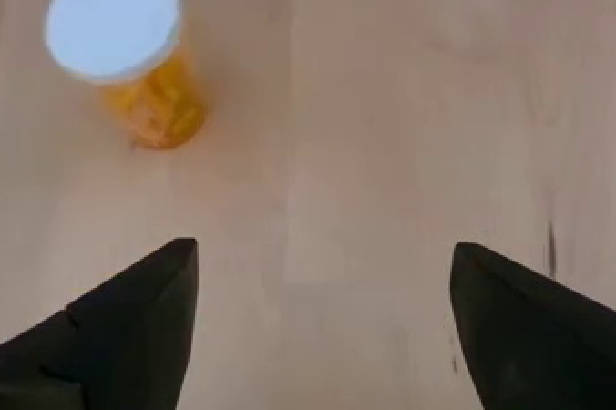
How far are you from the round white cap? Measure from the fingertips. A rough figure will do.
I estimate 12 centimeters.
